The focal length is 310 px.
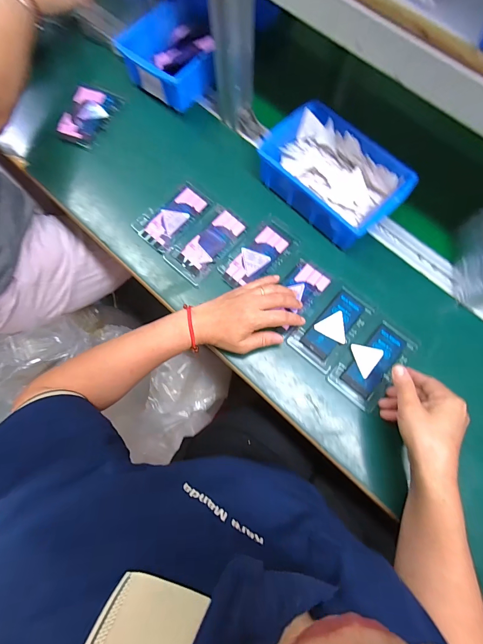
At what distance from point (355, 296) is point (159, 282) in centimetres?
29.2

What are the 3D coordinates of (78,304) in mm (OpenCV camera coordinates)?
(-383, -41, 724)

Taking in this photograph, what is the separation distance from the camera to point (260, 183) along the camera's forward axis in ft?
1.66

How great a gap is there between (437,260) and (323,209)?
20.2cm

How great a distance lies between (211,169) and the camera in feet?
1.71

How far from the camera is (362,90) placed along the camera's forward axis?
71.0 centimetres

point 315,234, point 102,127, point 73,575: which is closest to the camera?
point 73,575

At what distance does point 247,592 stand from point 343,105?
0.94 m

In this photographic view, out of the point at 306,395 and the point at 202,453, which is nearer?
the point at 306,395

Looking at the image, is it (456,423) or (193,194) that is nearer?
(456,423)

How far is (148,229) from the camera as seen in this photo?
486 millimetres

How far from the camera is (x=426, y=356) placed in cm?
44.1

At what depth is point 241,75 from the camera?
1.493 ft

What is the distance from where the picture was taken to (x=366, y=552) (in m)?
0.28

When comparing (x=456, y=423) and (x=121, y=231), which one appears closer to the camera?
(x=456, y=423)

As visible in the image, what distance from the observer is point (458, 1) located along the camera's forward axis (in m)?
0.32

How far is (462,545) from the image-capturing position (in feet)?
1.03

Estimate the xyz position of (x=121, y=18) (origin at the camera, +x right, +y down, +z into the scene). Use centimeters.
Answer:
(-23.5, -59.3, 60.2)

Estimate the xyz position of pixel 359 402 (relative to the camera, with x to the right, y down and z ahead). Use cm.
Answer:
(16.0, 10.9, 41.9)

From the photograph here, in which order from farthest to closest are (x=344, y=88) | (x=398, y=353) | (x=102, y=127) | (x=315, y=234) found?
(x=344, y=88) > (x=102, y=127) > (x=315, y=234) > (x=398, y=353)

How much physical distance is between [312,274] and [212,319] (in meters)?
0.17

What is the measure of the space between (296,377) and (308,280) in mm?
145

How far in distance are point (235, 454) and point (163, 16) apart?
74.4cm
